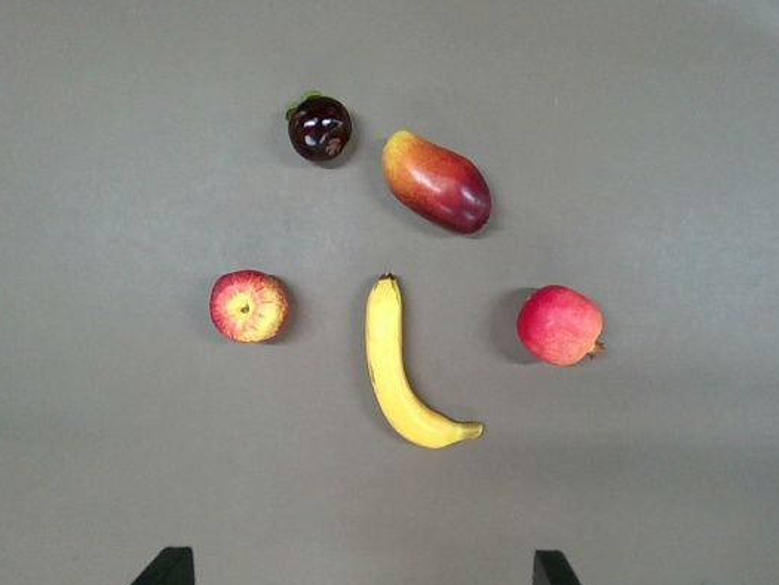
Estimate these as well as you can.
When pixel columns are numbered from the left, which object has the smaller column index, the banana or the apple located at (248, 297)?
the apple

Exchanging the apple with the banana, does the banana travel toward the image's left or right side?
left

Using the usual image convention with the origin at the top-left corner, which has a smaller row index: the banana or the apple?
the apple

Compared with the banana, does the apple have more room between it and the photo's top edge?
no

